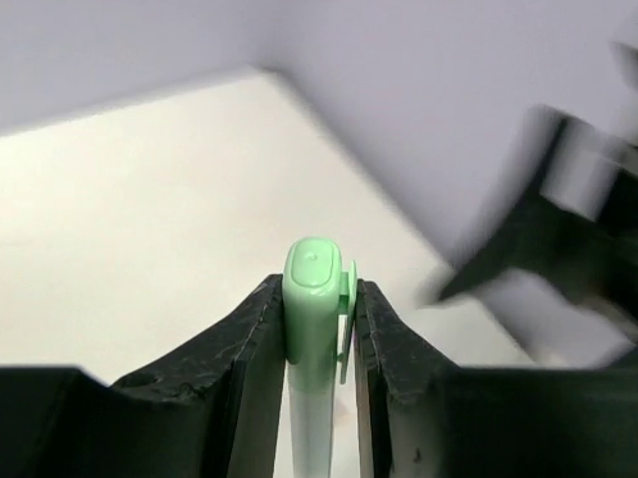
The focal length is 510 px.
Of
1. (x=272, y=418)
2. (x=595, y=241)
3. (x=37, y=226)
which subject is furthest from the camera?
(x=37, y=226)

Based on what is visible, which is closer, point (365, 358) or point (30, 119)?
point (365, 358)

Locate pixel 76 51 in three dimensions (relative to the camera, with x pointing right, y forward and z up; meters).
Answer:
(-0.292, 0.611, 0.225)

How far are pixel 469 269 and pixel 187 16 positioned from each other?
0.596 meters

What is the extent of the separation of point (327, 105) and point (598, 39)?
46.2cm

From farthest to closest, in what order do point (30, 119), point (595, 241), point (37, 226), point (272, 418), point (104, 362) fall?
point (30, 119) → point (37, 226) → point (104, 362) → point (595, 241) → point (272, 418)

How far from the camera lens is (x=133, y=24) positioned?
639mm

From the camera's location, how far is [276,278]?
140mm

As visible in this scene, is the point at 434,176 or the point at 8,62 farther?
the point at 434,176

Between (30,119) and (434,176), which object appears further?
(434,176)

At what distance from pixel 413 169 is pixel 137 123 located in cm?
44.7

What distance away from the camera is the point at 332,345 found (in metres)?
0.139

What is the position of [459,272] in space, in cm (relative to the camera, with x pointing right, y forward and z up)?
(7.3, 26.0, -1.7)

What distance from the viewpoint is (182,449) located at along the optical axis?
0.056m

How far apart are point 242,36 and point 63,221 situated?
412 mm

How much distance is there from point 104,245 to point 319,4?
0.536m

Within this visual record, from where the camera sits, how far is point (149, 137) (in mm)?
728

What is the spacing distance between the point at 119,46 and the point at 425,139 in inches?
18.66

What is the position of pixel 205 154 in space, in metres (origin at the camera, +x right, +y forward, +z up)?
(-0.168, 0.757, 0.126)

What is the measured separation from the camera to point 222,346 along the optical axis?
0.092m

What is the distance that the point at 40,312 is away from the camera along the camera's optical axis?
53.9 cm

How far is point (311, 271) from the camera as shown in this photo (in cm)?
12.7

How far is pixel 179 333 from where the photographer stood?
59.3 centimetres
